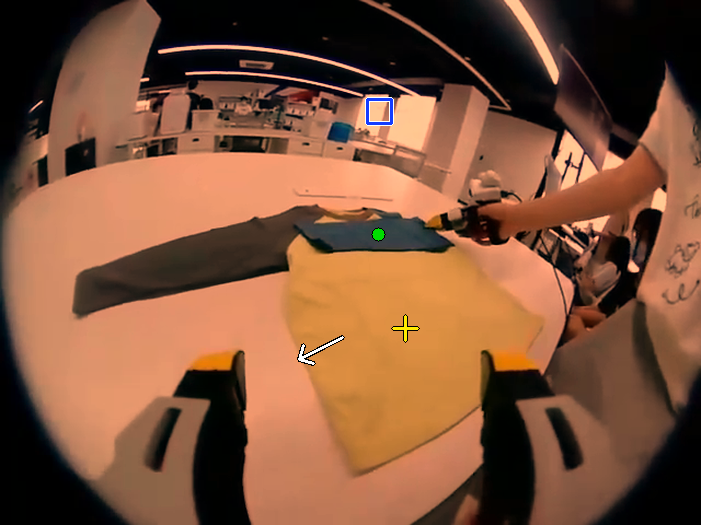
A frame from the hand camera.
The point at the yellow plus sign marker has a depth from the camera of 241 mm.
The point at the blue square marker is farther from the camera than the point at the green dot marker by 5621 mm.
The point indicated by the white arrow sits 181 mm from the camera.
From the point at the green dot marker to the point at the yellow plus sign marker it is 215 mm.
